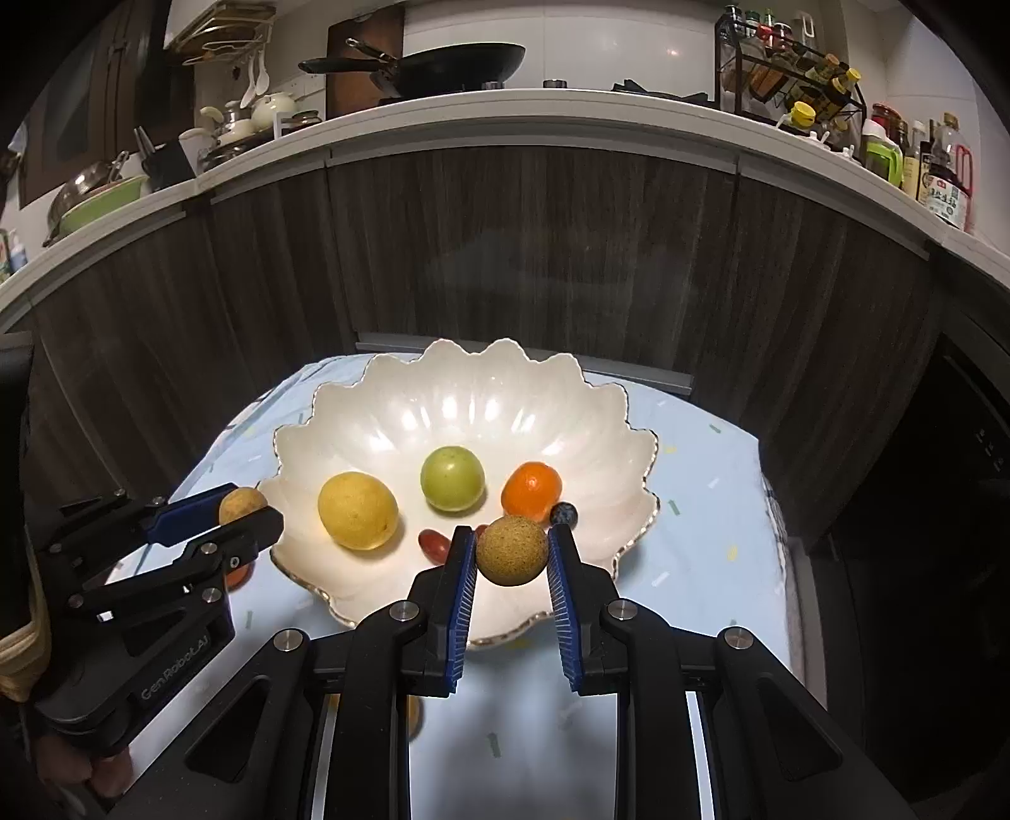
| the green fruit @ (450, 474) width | 4.7 cm |
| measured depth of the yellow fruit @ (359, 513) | 23.1 cm |
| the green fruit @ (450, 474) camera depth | 27.0 cm |
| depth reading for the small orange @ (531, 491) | 25.8 cm |
